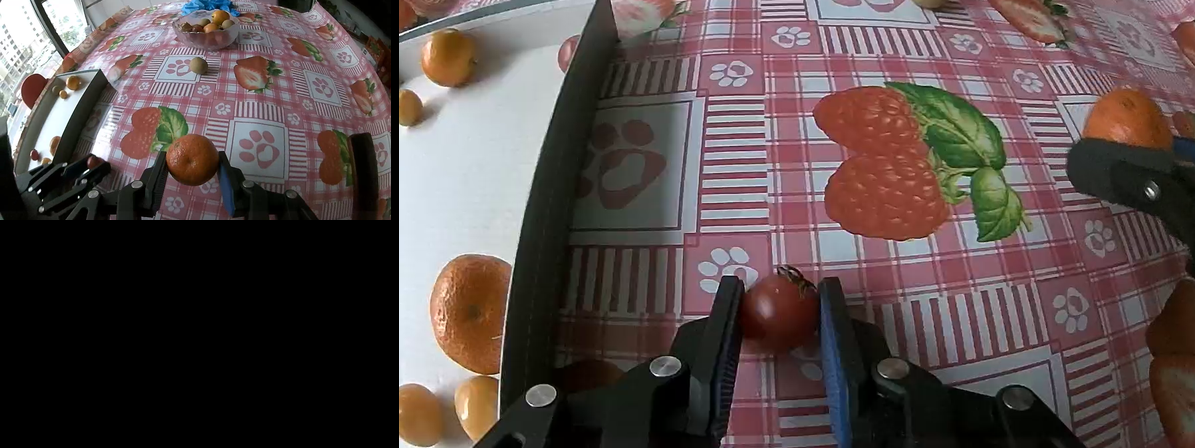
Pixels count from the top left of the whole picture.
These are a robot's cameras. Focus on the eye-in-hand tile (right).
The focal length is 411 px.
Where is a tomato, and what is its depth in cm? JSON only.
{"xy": [779, 312], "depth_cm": 10.5}
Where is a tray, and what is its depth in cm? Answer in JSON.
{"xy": [557, 155], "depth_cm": 12.9}
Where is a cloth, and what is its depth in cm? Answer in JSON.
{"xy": [910, 49], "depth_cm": 19.8}
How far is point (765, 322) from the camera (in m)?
0.10
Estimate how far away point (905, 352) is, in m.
0.12
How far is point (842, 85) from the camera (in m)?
0.18
